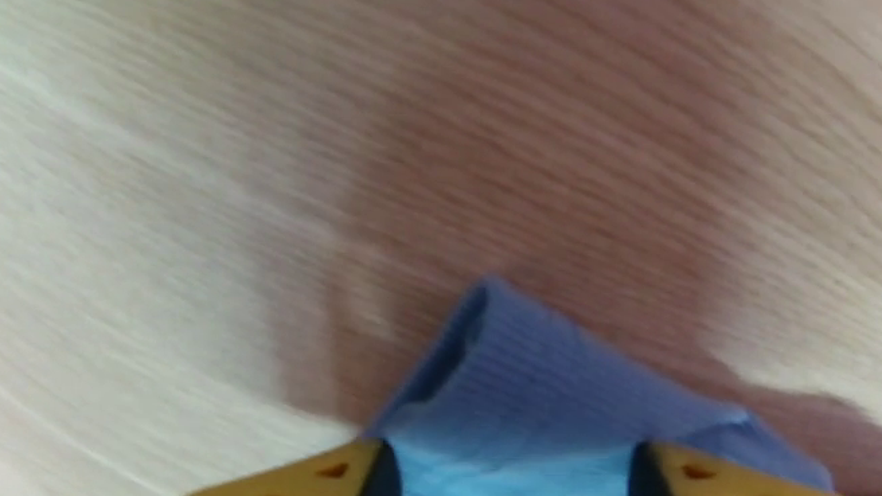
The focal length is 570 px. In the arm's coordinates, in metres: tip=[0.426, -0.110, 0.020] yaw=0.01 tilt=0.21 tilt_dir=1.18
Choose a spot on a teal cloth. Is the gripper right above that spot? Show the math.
Teal cloth: at (543, 403)
Spot straight below the gripper: (520, 462)
Offset right in the picture ≈ 0.004 m
Offset up in the picture ≈ 0.013 m
Picture right, in the arm's axes = (cos(yaw), sin(yaw)) = (cos(0.01), sin(0.01)) = (1.000, 0.010)
Picture up, in the arm's axes = (-sin(yaw), cos(yaw)) = (-0.010, 1.000)
Move = offset right × picture right + offset up × picture up = 0.004 × (1.000, 0.010) + 0.013 × (-0.010, 1.000) = (0.004, 0.013) m
Target = tip + move = (0.426, -0.110) + (0.004, 0.013) = (0.430, -0.097) m
Length of the move = √(0.004² + 0.013²) = 0.014 m
Lined up (within 0.02 m)? 0.014 < 0.02, so yes
